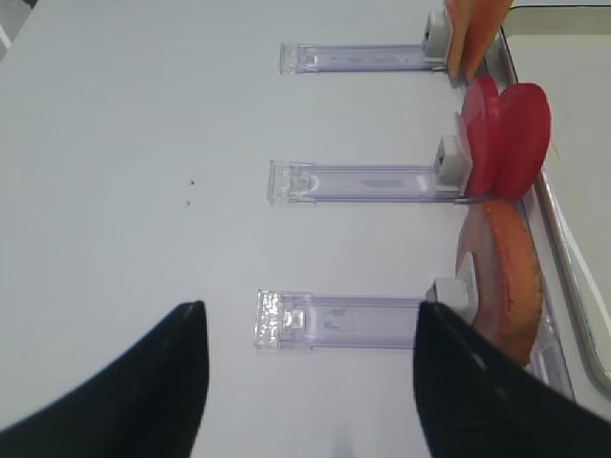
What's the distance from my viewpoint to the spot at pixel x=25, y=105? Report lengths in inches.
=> Roughly 18in from the viewpoint.
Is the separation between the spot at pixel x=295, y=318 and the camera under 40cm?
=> yes
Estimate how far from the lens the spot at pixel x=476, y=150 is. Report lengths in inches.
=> Estimated at 13in.
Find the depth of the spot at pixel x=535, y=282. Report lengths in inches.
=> Around 9in.
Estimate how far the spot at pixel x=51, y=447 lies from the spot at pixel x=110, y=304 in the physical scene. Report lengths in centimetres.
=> Close to 30cm.
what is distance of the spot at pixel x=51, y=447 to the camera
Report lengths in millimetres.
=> 65mm or so.
